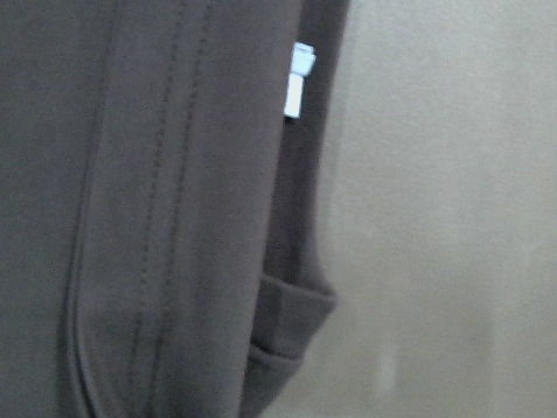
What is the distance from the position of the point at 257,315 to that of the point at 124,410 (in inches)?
1.60

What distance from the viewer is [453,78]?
0.486ft

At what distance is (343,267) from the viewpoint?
14.6cm

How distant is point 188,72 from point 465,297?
0.320 feet

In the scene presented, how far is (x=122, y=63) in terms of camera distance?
13.3 cm

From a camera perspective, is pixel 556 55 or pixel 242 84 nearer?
pixel 242 84

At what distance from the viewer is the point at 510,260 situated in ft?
0.509

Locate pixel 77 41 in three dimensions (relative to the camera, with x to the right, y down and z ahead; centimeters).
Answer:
(-4.9, -4.1, 13.2)

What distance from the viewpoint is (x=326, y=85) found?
0.141 meters

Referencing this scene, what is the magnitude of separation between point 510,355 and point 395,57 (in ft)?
0.302

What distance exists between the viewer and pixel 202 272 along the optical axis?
13.4cm

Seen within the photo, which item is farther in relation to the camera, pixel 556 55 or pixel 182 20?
pixel 556 55

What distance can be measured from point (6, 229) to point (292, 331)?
0.075 m

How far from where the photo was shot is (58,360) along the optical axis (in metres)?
0.137

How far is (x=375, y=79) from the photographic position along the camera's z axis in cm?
14.4

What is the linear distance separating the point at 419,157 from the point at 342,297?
0.044 metres

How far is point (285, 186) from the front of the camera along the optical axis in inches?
5.52

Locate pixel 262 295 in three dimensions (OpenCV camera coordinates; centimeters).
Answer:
(-0.4, 2.2, 13.9)

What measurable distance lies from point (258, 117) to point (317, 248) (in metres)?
0.038

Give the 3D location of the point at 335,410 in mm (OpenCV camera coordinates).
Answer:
(16, 55, 149)
